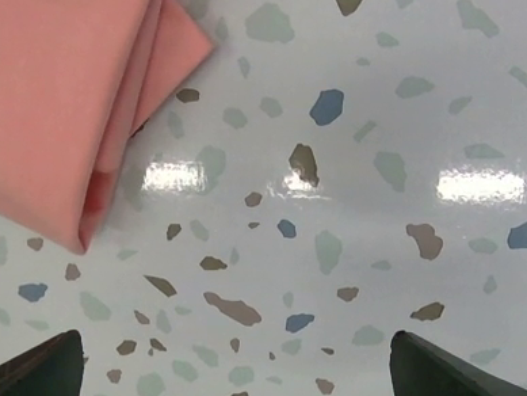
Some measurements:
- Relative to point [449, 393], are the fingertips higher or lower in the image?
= Higher
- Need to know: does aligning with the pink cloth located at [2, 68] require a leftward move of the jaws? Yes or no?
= Yes
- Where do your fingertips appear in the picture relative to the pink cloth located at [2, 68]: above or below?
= Below
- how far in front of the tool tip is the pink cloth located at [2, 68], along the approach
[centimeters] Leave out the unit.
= 12.3
